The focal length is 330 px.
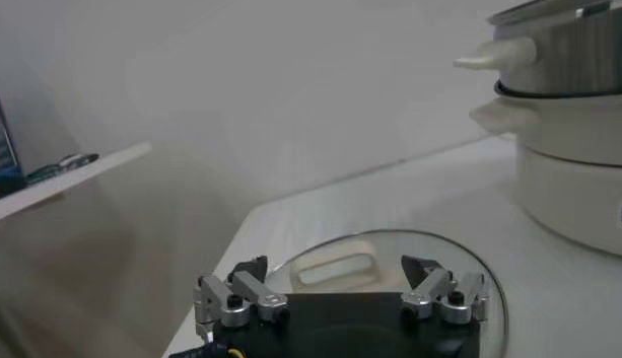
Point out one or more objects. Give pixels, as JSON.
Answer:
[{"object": "cover", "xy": [396, 256]}]

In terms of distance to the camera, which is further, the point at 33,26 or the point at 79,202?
the point at 79,202

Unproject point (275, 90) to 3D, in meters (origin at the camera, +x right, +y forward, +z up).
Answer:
(-0.069, 0.653, 0.172)

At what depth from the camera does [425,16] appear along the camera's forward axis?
1.928ft

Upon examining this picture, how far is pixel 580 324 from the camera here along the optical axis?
0.24 meters

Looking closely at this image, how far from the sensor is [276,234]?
1.826 ft

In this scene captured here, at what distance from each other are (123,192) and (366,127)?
55.9 centimetres

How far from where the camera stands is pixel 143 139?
708mm

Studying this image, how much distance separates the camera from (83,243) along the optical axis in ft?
2.67

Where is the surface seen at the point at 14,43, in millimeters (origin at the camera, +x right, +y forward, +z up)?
(-580, 664, 266)

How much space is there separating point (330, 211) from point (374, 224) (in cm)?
11.2

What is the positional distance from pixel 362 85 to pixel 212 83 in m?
0.29

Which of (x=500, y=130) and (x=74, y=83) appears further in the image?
(x=74, y=83)

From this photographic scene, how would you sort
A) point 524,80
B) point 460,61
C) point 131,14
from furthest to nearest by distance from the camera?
point 131,14 → point 460,61 → point 524,80

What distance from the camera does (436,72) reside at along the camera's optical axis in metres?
0.62

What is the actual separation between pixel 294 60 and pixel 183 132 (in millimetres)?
274

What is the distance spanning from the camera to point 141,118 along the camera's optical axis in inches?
27.32

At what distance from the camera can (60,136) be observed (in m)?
0.72
